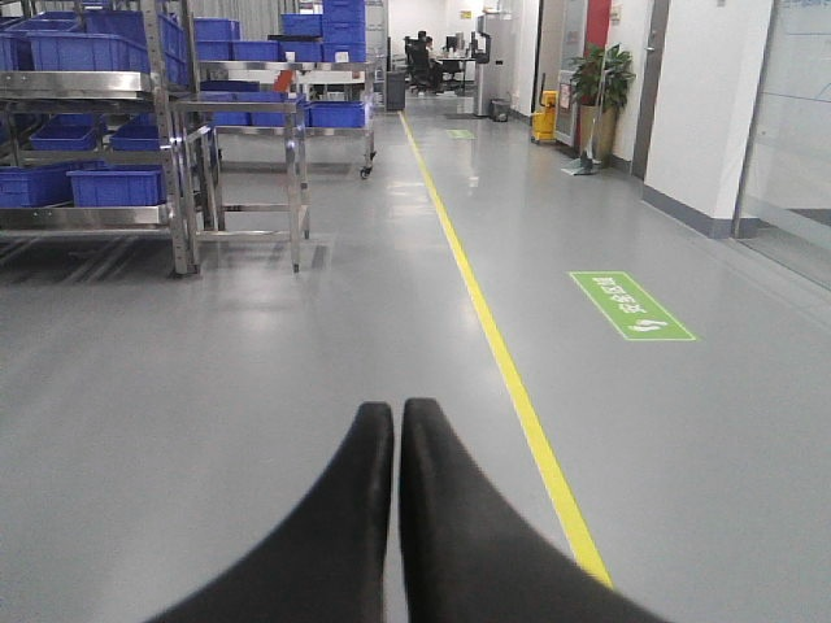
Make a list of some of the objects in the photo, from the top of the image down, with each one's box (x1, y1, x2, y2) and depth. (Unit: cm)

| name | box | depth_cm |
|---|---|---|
| metal shelving rack | [0, 0, 199, 275] | 246.3 |
| blue plastic crate | [0, 162, 97, 208] | 275.8 |
| blue plastic crate | [68, 165, 166, 208] | 265.6 |
| black office chair | [400, 398, 661, 623] | 7.3 |
| black office chair | [149, 404, 393, 623] | 7.4 |

